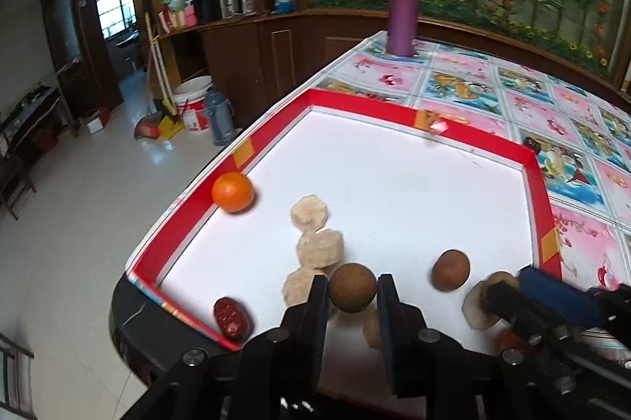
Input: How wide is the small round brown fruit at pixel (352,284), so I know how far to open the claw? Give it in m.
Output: 0.020 m
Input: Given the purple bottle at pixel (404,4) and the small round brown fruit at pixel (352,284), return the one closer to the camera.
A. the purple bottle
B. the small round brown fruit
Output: B
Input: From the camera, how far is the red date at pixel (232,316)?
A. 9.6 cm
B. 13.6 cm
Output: B
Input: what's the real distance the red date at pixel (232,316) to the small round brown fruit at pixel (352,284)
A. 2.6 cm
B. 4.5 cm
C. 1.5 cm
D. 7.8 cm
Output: D
